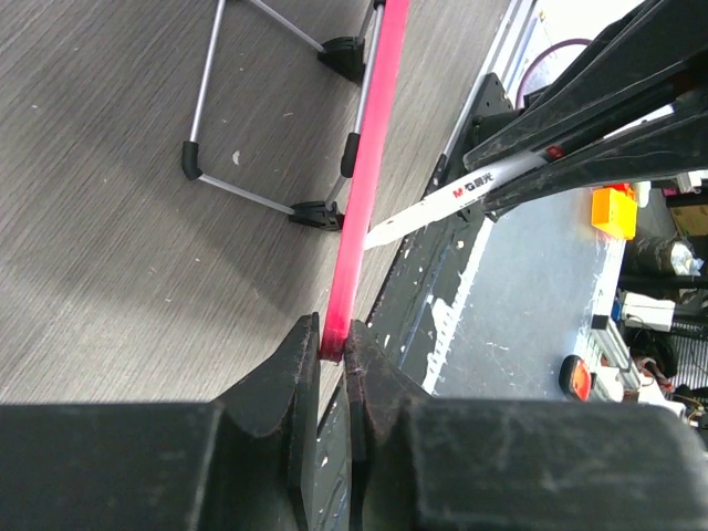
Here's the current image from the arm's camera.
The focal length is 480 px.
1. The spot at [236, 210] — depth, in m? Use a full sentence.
The spot at [236, 210] has a depth from the camera of 0.355 meters.
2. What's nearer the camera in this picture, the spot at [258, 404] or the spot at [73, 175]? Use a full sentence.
From the camera's viewpoint, the closer of the spot at [258, 404] and the spot at [73, 175] is the spot at [258, 404].
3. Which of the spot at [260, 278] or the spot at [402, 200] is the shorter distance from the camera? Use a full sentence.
Of the spot at [260, 278] and the spot at [402, 200], nearest the camera position is the spot at [260, 278].
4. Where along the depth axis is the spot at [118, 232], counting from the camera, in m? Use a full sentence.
As far as I can tell, the spot at [118, 232] is 0.294 meters from the camera.
